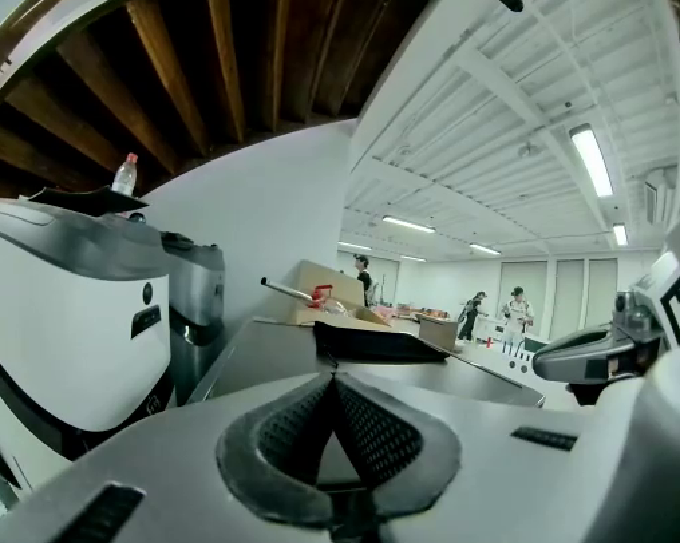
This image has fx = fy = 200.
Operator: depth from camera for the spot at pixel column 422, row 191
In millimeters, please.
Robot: The depth is 2890 mm.
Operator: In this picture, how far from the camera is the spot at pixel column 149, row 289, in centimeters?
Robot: The depth is 37.1 cm.
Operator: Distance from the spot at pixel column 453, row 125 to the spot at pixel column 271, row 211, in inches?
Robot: I get 73.5 in.
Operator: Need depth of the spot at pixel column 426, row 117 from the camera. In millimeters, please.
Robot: Depth: 1542 mm.
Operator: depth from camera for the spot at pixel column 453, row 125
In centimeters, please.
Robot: Looks like 155.3 cm.
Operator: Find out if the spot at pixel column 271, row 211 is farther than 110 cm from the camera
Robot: Yes
